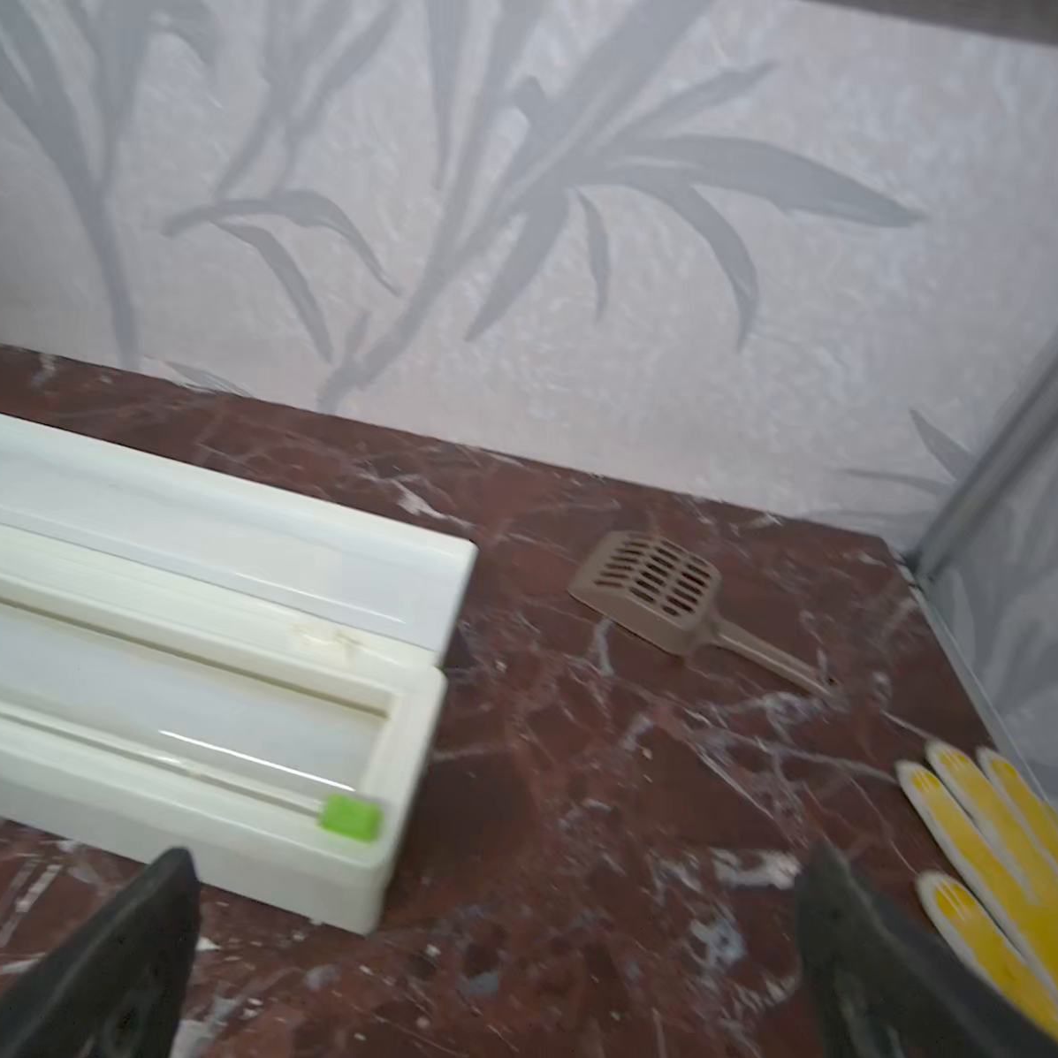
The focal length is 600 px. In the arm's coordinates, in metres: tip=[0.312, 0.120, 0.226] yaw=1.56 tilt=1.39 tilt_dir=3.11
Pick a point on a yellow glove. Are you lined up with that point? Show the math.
Yellow glove: at (1056, 947)
Where the gripper would land, going straight down: below the image
Error right in the image ≈ 0.314 m
Error up in the image ≈ 0.080 m
Image right, in the arm's axes = (cos(yaw), sin(yaw)) = (cos(1.56), sin(1.56)) = (0.011, 1.000)
Image up, in the arm's axes = (-sin(yaw), cos(yaw)) = (-1.000, 0.011)
Move = error right * image right + error up * image up = 0.314 * (0.011, 1.000) + 0.080 * (-1.000, 0.011) = (-0.077, 0.315) m
Target = tip + move = (0.312, 0.120) + (-0.077, 0.315) = (0.235, 0.435) m
Distance to move = sqrt((-0.077)^2 + 0.315^2) = 0.324 m
Lined up (within 0.02 m)? 0.324 >= 0.02, so no
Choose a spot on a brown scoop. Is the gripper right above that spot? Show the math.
Brown scoop: at (644, 580)
Where the gripper would land, going straight down: below the image
Error right in the image ≈ 0.131 m
Error up in the image ≈ 0.287 m
Image right, in the arm's axes = (cos(yaw), sin(yaw)) = (cos(1.56), sin(1.56)) = (0.011, 1.000)
Image up, in the arm's axes = (-sin(yaw), cos(yaw)) = (-1.000, 0.011)
Move = error right * image right + error up * image up = 0.131 * (0.011, 1.000) + 0.287 * (-1.000, 0.011) = (-0.286, 0.134) m
Target = tip + move = (0.312, 0.120) + (-0.286, 0.134) = (0.026, 0.254) m
Distance to move = sqrt((-0.286)^2 + 0.134^2) = 0.316 m
Lined up (within 0.02 m)? 0.316 >= 0.02, so no
